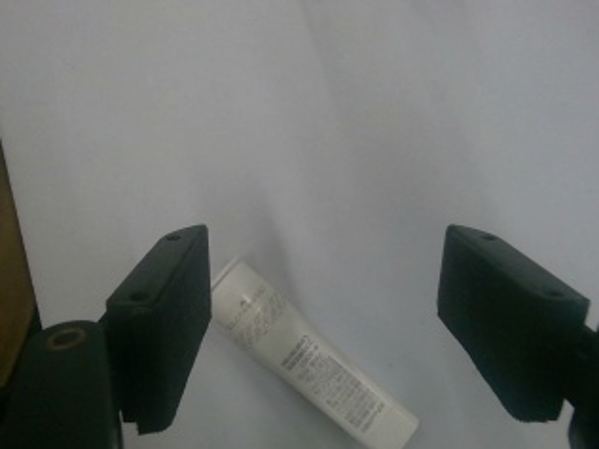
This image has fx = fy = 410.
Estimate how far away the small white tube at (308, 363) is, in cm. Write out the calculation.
Real size ≈ 1.9 cm
Opposite edges: (289, 384), (327, 344)
Size in pixels = √((327 − 289)² + (384 − 344)²) = 55 px
Depth = focal length × real size ÷ size in pixels = 410 × 1.9 ÷ 55 = 14.2 cm
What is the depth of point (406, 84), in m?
0.183
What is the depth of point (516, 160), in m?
0.183
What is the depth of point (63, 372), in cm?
6.0
